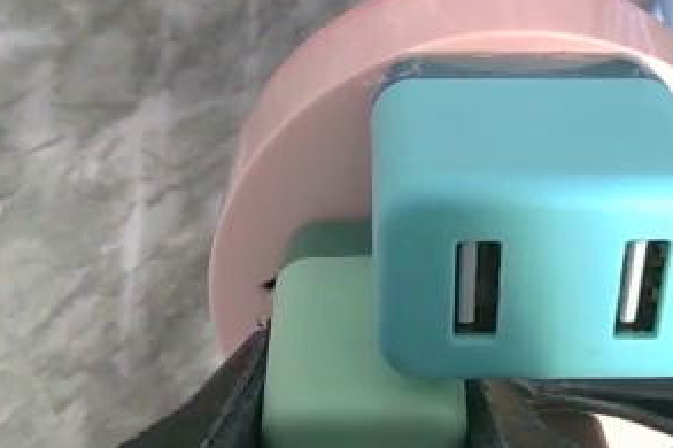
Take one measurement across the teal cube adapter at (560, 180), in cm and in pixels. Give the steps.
Physical span ≈ 3.9 cm
Edge pixels: (560, 72), (560, 377)
Apparent span = 377 - 72 = 305 px
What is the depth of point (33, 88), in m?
0.21
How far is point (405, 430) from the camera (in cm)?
10.2
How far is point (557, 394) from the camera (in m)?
0.15
